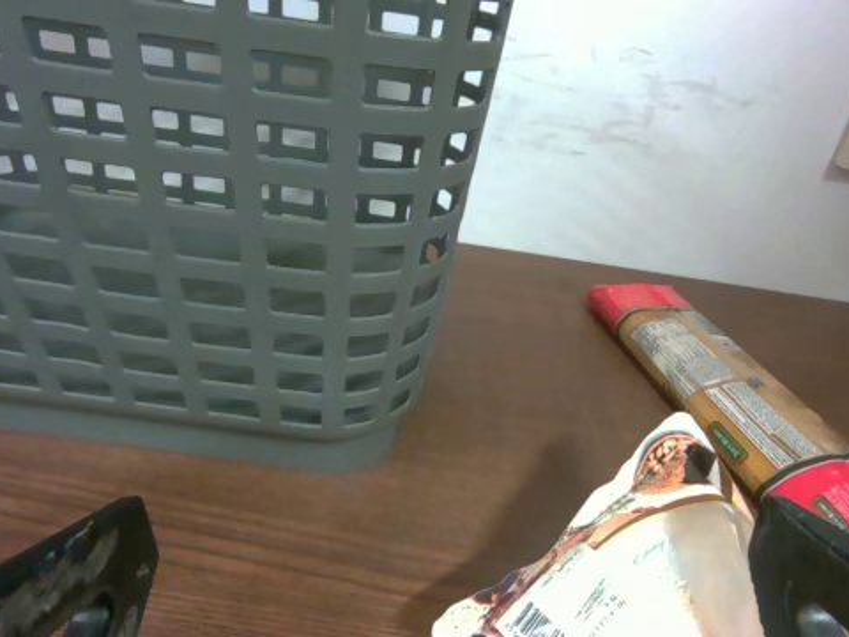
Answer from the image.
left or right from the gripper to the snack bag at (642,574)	Right.
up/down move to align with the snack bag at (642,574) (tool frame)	Down by 10.8cm.
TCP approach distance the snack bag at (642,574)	8.6cm.
